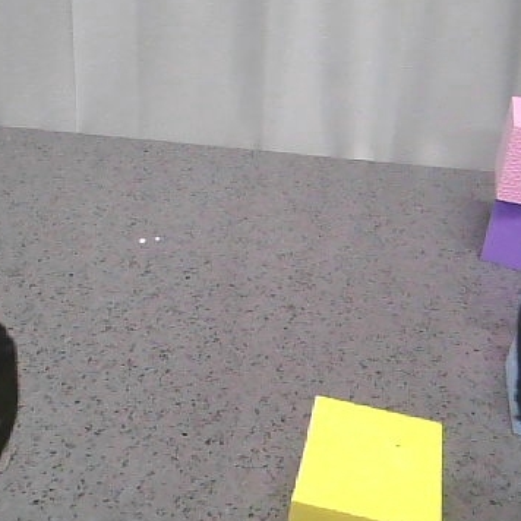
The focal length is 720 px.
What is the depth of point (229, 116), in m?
0.70
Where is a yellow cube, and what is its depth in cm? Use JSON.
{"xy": [368, 486], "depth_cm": 29.7}
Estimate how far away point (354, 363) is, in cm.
45.2
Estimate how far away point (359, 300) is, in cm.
51.1
